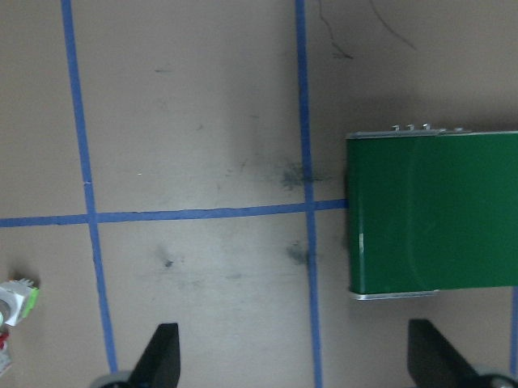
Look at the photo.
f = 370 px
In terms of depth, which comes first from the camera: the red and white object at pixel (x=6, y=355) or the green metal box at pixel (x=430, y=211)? The green metal box
